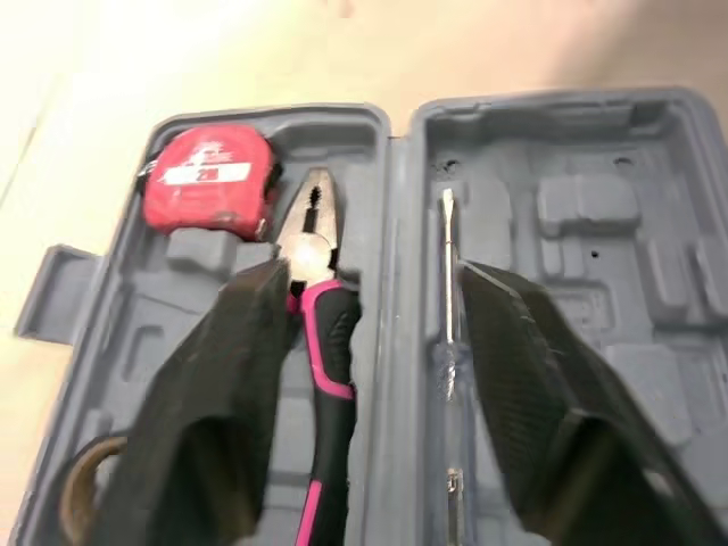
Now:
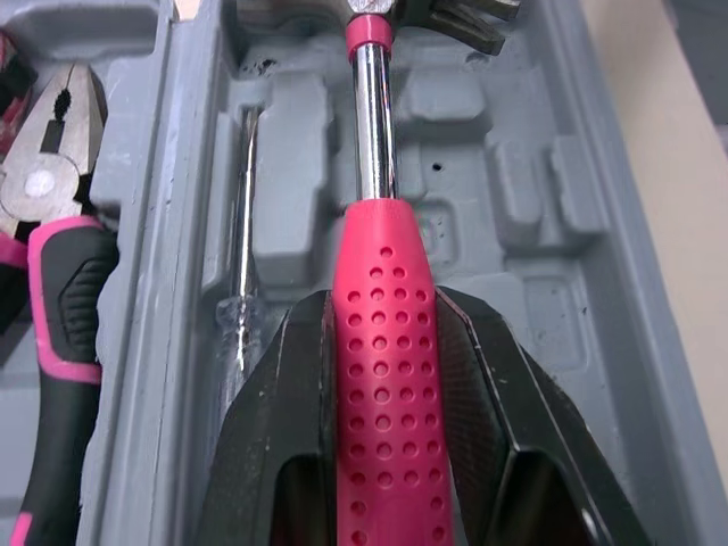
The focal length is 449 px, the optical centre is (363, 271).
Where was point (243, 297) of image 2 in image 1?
[451, 342]
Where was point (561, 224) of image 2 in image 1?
[705, 308]
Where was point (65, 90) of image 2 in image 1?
[316, 187]
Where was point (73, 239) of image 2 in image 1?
[333, 296]
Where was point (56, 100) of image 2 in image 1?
[310, 194]
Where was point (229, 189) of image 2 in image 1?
[439, 265]
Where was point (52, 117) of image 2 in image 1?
[309, 206]
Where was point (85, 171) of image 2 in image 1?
[335, 247]
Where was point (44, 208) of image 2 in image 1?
[309, 272]
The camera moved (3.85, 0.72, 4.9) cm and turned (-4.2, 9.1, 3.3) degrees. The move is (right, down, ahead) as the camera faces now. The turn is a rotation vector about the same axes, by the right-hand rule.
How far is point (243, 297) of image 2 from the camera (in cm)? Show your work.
Match in image 1: (451, 342)
Lens distortion: small
Without the rotation = (451, 342) rotated by (4.2, -9.1, -3.3) degrees = (381, 305)
Shift in x = 381 − 243 = 138 px
Pixels from centre = 381 − 363 = 18 px
Depth = (focal length × move right − pixels from centre × move ahead) / shift = (449 × 3.85 − 18 × 4.9) / 138 = (1728.65 − 88.2) / 138 = 1640.45 / 138 = 11.9 cm
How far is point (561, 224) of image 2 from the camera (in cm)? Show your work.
Match in image 1: (705, 308)
Lens distortion: small
Without the rotation = (705, 308) rotated by (4.2, -9.1, -3.3) degrees = (604, 257)
Shift in x = 604 − 561 = 43 px
Pixels from centre = 604 − 363 = 241 px
Depth = (focal length × move right − pixels from centre × move ahead) / shift = (449 × 3.85 − 241 × 4.9) / 43 = (1728.65 − 1180.9) / 43 = 547.75 / 43 = 12.7 cm
